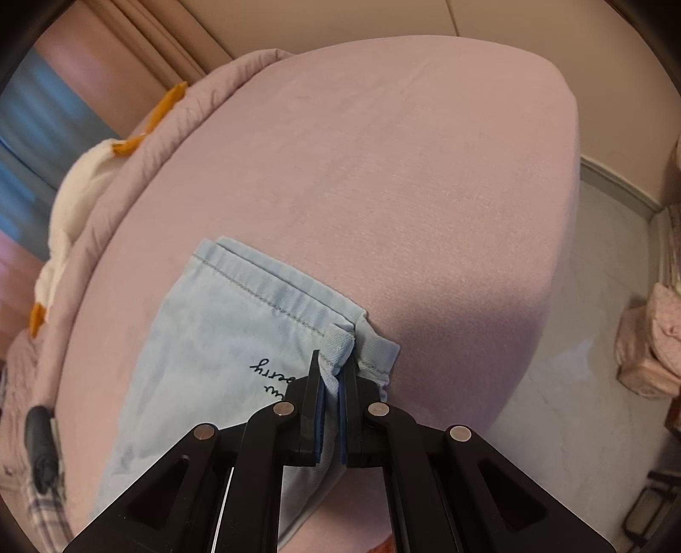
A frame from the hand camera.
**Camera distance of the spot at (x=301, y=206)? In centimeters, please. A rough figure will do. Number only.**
16

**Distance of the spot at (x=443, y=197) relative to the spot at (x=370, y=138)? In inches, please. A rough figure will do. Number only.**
3

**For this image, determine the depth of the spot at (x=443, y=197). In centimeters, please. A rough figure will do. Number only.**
12

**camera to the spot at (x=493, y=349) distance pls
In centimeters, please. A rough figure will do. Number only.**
9

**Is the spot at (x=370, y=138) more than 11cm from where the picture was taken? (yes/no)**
yes

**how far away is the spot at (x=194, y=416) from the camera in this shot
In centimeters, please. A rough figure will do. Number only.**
12

